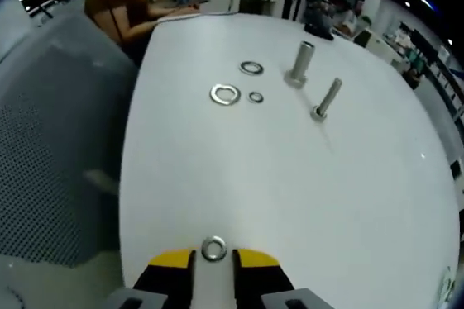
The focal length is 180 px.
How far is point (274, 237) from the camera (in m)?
0.13
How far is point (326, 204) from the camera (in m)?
0.13
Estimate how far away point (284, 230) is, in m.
0.13
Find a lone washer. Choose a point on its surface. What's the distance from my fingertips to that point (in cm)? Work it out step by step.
Where the fingertips would meet: at (212, 253), depth: about 12.5 cm
Lone washer: at (214, 249), depth: about 12.4 cm
Ahead = object depth - fingertip depth = 12.4 - 12.5 = -0.1 cm
Right of the fingertips: about 0.2 cm
Down from the fingertips: about -0.4 cm
Total distance = sqrt(ahead^2 + right^2 + down^2) = sqrt((-0.1)^2 + 0.2^2 + (-0.4)^2) = 0.5 cm
